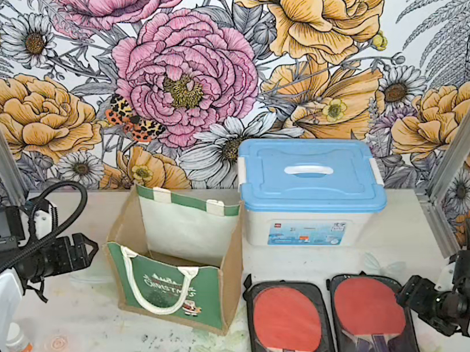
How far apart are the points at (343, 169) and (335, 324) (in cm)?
36.6
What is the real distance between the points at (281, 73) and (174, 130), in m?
0.301
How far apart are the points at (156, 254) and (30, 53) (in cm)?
53.1
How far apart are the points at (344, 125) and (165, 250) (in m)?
0.552
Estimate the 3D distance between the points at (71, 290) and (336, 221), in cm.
65.0
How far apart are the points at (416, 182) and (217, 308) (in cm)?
76.8
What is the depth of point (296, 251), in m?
1.120
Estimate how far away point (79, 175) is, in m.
1.246
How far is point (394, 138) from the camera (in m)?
1.145
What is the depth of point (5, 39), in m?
0.945
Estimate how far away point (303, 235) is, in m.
1.071
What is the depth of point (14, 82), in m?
1.022
